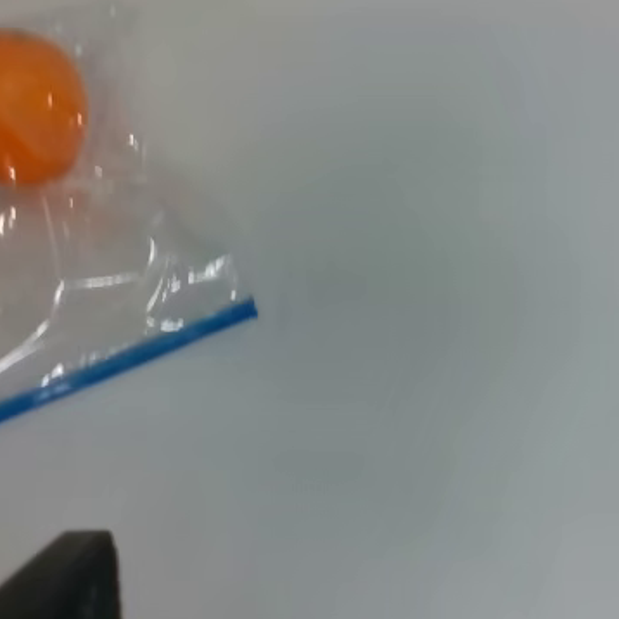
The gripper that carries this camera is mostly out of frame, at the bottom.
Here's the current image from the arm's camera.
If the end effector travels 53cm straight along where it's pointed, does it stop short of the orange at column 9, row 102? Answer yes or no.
no
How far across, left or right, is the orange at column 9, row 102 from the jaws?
left 16.1cm
